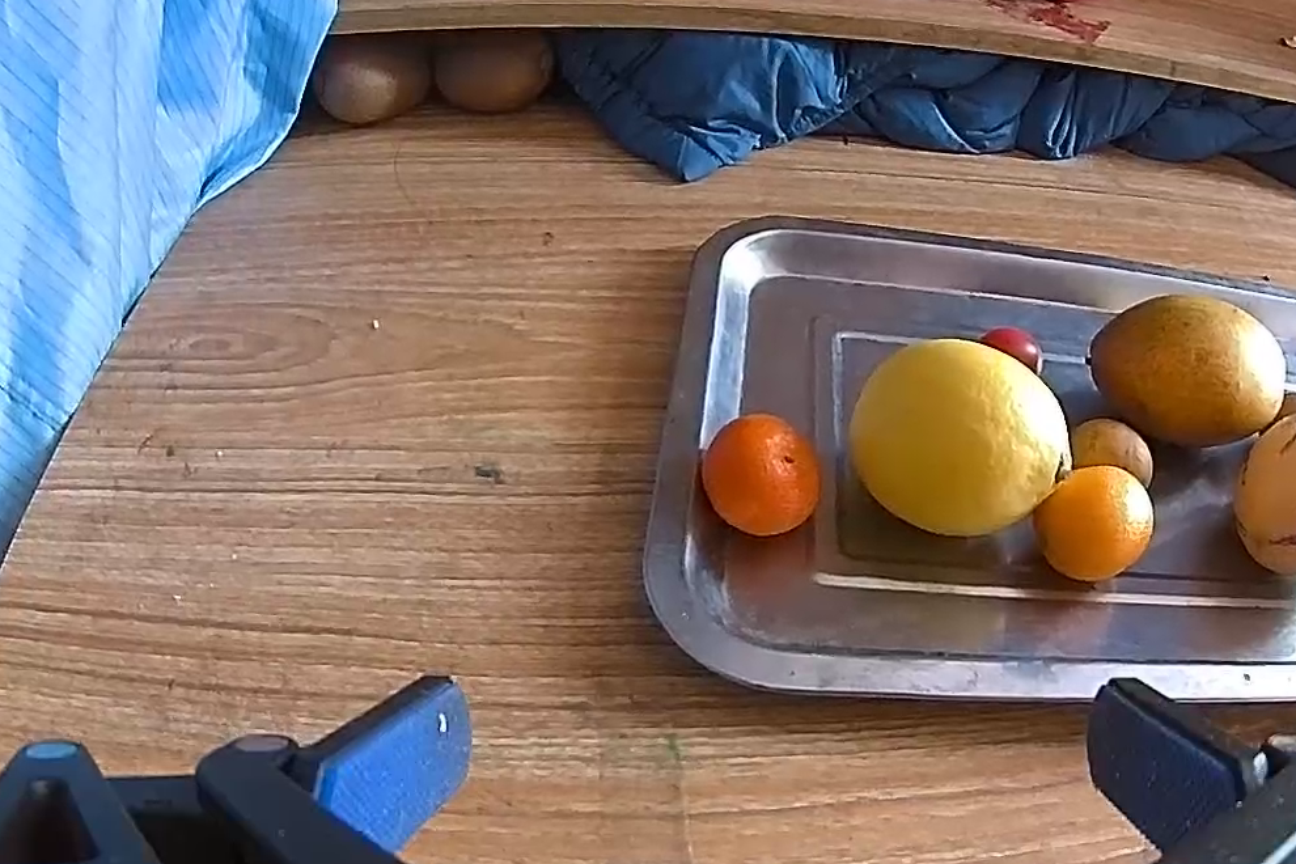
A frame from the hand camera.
how far away is the lemon-shaped fruit at pixel (956, 437) from the steel tray at pixel (854, 604)
No need to be exact. 2 inches
Estimate the camera's range to the small orange at pixel (759, 473). No need to be exact. 10 inches
